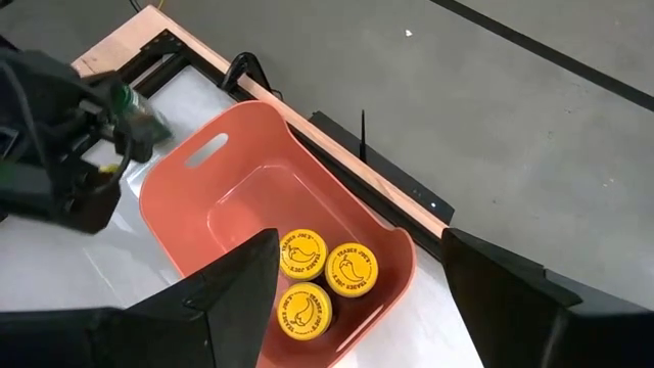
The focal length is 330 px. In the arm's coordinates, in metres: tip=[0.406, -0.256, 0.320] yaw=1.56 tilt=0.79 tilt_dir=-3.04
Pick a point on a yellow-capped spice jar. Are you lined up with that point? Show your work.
Yellow-capped spice jar: pixel (305, 303)
Where the gripper would land if it went straight down: (368, 306)
Gap right in the picture ≈ -0.057 m
Gap up in the picture ≈ -0.004 m
Picture right, in the arm's axes = (cos(yaw), sin(yaw)) = (cos(1.56), sin(1.56)) = (0.011, 1.000)
Picture up, in the arm's axes = (-sin(yaw), cos(yaw)) = (-1.000, 0.011)
Move = gap right · picture right + gap up · picture up = -0.057 · (0.011, 1.000) + (-0.004) · (-1.000, 0.011) = (0.003, -0.057) m
Goal = tip + move = (0.406, -0.256) + (0.003, -0.057) = (0.409, -0.313) m
Distance to move = √(0.003² + (-0.057)²) = 0.057 m
Lined up (within 0.02 m)? 0.057 ≥ 0.02, so no
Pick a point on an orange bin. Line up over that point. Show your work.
Orange bin: pixel (260, 185)
Where the gripper would land if it went straight down: (368, 306)
Gap right in the picture ≈ -0.148 m
Gap up in the picture ≈ 0.164 m
Picture right, in the arm's axes = (cos(yaw), sin(yaw)) = (cos(1.56), sin(1.56)) = (0.011, 1.000)
Picture up, in the arm's axes = (-sin(yaw), cos(yaw)) = (-1.000, 0.011)
Move = gap right · picture right + gap up · picture up = -0.148 · (0.011, 1.000) + 0.164 · (-1.000, 0.011) = (-0.166, -0.146) m
Goal = tip + move = (0.406, -0.256) + (-0.166, -0.146) = (0.240, -0.402) m
Distance to move = √((-0.166)² + (-0.146)²) = 0.221 m
Already lined up (within 0.02 m)? 0.221 ≥ 0.02, so no
